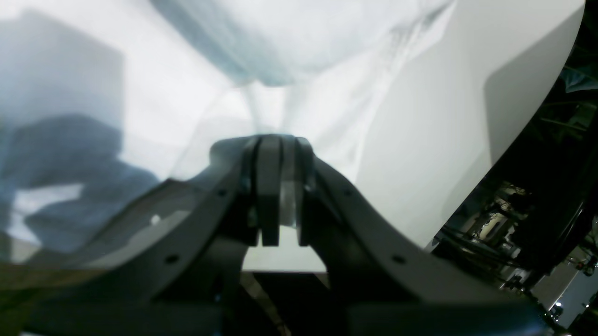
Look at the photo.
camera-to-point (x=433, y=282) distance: 54 mm
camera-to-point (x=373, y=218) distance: 72 mm
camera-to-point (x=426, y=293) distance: 51 mm
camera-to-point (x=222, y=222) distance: 71 mm
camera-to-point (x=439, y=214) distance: 299 mm
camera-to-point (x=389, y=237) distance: 66 mm
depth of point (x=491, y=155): 289 mm
